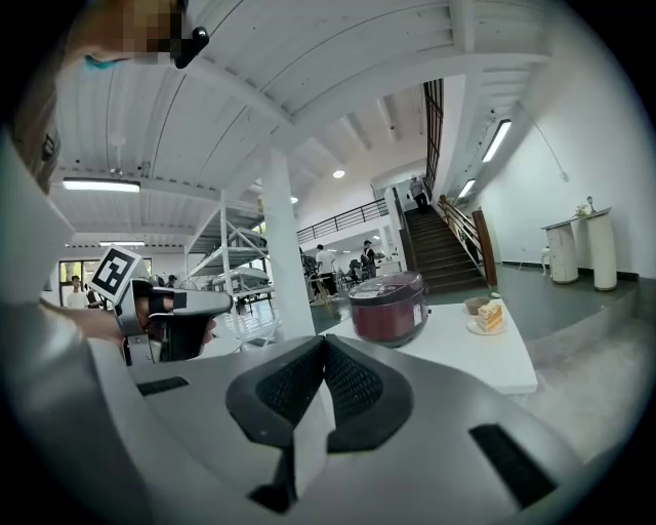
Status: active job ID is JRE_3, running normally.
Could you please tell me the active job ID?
JRE_3

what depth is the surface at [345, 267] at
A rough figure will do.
8.3 m

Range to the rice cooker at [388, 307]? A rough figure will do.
0.4 m

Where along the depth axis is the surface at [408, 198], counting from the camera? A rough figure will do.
7.3 m

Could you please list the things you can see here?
There are gripper fingers, a rice cooker, a slice of cake on a plate, a bowl, a white table, a staircase, railings, ceiling lights, a black-and-white marker and several people.

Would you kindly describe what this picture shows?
A wide-angle view from a gripper shows a spacious white hall with a rice cooker and a plate of cake on a white table, a staircase, and people in the background.

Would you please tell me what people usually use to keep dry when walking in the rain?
An umbrella or a raincoat

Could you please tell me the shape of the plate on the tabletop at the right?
Round

